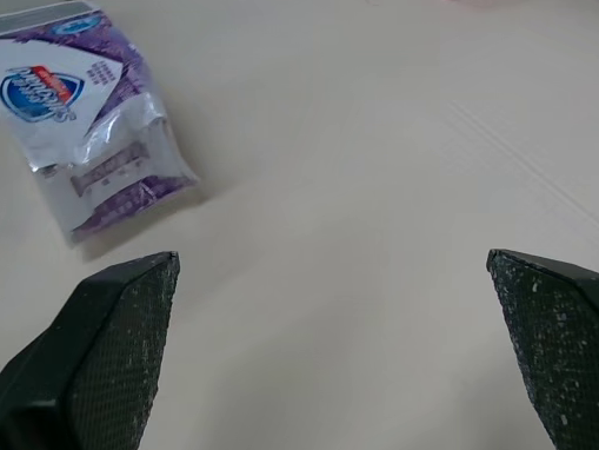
(1) Is the spot at (100, 315) located more distant from the camera compared to the spot at (62, 259)? Return a boolean.
Solution: False
(2) Depth estimate for the spot at (493, 169), please.
Solution: 0.196 meters
(3) Between the spot at (493, 169) and the spot at (452, 127), what's the distance?
Solution: 0.031 meters
